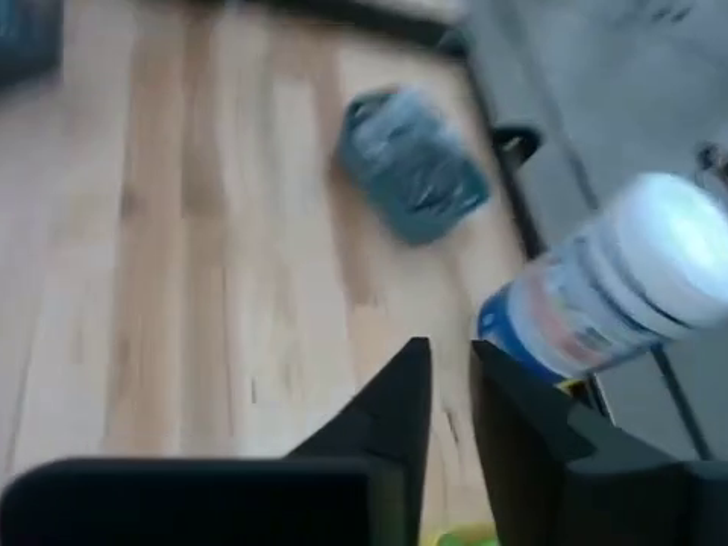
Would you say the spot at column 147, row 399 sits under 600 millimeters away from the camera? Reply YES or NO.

YES.

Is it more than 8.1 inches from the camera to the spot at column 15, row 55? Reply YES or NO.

YES.

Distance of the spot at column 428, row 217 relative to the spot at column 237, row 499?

41.3 centimeters.

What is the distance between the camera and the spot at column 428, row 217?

43.9 centimeters.

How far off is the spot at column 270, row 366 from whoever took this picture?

37.3 centimeters.

